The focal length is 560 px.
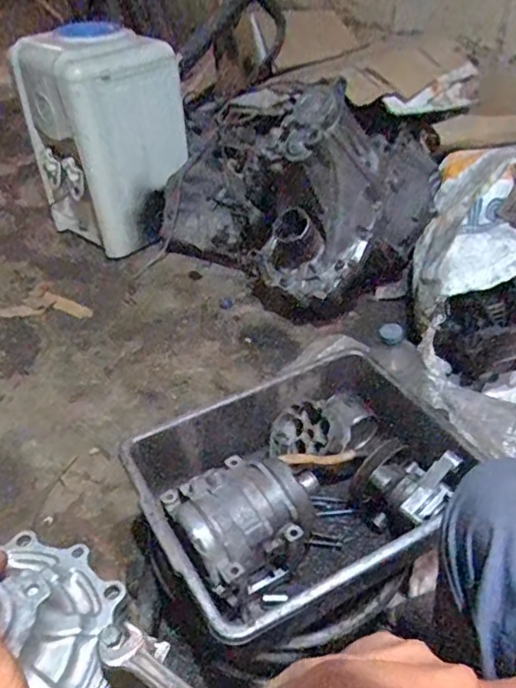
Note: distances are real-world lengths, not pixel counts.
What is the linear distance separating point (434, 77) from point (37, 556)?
5.067ft

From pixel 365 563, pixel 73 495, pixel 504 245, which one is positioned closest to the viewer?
pixel 365 563

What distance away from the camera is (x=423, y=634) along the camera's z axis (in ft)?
2.511

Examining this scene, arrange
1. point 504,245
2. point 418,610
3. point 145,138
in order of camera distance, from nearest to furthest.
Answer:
point 418,610 < point 504,245 < point 145,138

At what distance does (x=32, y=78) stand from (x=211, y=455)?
3.266 feet

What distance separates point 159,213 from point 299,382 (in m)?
0.888

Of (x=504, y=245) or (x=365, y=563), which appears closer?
(x=365, y=563)

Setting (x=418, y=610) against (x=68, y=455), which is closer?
(x=418, y=610)

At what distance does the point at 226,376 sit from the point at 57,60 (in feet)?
2.441

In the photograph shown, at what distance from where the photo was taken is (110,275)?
146.4 cm

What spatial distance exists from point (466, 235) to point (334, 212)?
0.872 feet

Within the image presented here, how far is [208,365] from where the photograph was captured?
1.225 metres

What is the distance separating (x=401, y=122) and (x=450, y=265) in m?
0.434

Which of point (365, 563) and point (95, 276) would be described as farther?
point (95, 276)

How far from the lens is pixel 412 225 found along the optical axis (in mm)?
1254

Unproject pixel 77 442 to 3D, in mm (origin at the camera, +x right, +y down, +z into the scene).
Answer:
(-340, 186, 1064)

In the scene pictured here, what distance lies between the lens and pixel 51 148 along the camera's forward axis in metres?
1.424

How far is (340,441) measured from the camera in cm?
81.2

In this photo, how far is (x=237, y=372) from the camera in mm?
1218

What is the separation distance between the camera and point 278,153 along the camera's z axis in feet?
3.652

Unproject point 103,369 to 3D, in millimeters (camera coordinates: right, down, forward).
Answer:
(-330, 56, 1222)

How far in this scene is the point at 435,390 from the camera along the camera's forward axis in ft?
3.568

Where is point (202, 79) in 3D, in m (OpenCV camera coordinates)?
(-0.147, -0.700, 1.562)
